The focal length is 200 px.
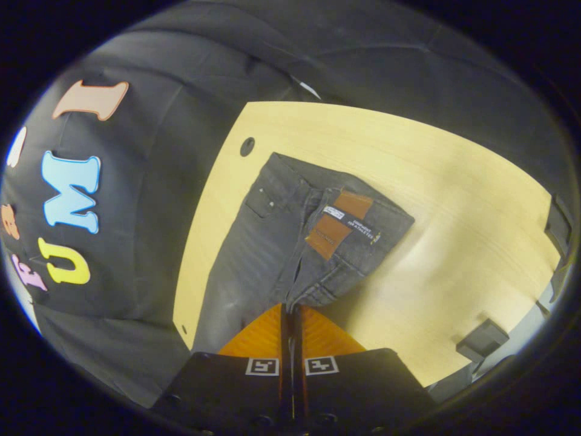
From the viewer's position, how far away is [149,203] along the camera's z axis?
1.847ft

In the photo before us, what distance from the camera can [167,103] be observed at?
439 mm

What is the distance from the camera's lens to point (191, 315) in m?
0.523

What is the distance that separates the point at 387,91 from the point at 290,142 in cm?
34.5

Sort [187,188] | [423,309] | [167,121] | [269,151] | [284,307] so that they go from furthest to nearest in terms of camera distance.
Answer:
[187,188], [167,121], [269,151], [423,309], [284,307]

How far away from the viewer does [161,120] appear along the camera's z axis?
0.459 meters

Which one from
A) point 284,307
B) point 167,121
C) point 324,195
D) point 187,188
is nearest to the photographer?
point 284,307

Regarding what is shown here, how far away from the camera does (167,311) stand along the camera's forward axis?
0.895 meters

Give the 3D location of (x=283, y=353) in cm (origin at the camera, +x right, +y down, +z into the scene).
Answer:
(-0.3, 7.3, 7.2)

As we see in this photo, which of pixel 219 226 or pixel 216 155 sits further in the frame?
pixel 216 155

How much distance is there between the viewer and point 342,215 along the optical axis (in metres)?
0.209

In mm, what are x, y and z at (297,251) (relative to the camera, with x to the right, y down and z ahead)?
(10, 55, 280)

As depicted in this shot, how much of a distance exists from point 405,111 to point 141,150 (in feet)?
2.663

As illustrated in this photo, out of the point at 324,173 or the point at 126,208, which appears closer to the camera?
the point at 324,173

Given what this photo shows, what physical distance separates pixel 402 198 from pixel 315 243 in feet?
0.394

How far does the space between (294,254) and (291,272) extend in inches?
1.27

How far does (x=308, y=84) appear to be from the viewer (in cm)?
53.7

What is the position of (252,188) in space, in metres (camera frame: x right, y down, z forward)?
(-0.075, -0.068, 0.381)

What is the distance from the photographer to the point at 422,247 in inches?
6.99

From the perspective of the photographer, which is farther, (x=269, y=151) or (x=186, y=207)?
(x=186, y=207)

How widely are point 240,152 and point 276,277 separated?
34.4 cm

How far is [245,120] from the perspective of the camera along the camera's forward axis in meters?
0.480

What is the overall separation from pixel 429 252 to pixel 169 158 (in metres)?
0.718
